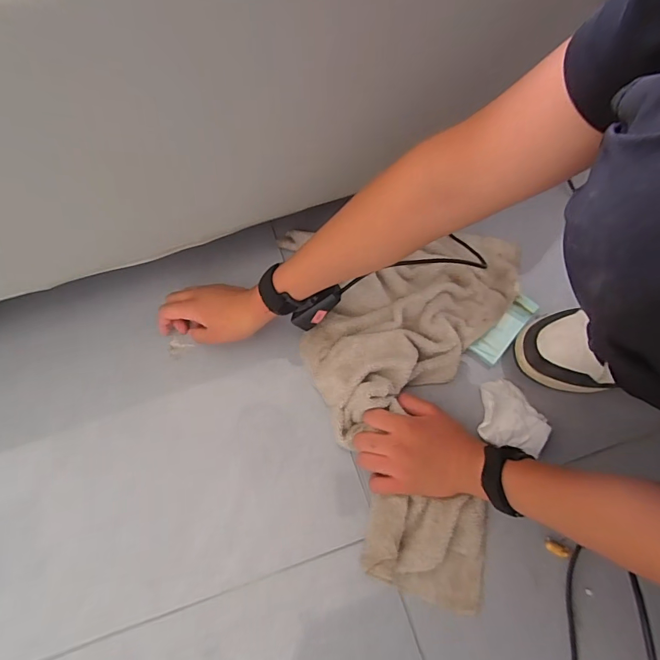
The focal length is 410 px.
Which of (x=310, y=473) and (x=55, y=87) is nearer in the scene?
(x=55, y=87)

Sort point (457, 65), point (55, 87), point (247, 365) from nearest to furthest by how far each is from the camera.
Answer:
point (55, 87), point (457, 65), point (247, 365)

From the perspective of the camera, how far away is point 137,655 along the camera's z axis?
1.432ft

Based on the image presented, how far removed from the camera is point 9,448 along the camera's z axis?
528 mm

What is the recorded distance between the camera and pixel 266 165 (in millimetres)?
478

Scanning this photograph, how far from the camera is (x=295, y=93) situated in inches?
16.22

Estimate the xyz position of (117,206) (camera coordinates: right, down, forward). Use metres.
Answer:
(-0.232, -0.135, 0.453)

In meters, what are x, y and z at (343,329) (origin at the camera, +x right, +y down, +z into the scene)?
(0.018, -0.001, 0.543)

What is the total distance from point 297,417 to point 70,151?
1.218ft

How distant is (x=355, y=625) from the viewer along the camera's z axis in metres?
0.451

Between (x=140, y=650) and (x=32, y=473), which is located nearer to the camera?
(x=140, y=650)

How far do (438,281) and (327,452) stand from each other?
0.282 meters

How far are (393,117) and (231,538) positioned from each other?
51.4 cm

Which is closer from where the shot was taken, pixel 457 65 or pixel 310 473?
pixel 457 65

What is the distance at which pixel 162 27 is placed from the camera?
12.48 inches

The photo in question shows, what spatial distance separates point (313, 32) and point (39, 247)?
35.6 centimetres

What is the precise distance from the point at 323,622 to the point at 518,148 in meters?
0.488

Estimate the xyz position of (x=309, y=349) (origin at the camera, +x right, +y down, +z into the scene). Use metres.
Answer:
(-0.026, 0.025, 0.540)

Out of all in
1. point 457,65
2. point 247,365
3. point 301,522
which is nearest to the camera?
point 457,65

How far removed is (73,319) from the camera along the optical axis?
0.572 m

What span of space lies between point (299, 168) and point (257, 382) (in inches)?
10.67

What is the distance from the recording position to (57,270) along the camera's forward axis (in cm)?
48.3

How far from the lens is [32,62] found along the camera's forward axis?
0.313 metres
